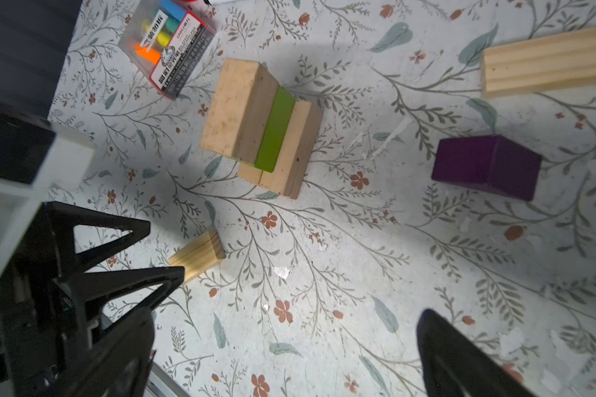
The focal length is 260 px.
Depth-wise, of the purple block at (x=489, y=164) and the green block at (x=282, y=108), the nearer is the purple block.
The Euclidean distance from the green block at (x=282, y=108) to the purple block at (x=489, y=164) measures 5.4 in.
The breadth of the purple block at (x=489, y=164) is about 1.2 in.
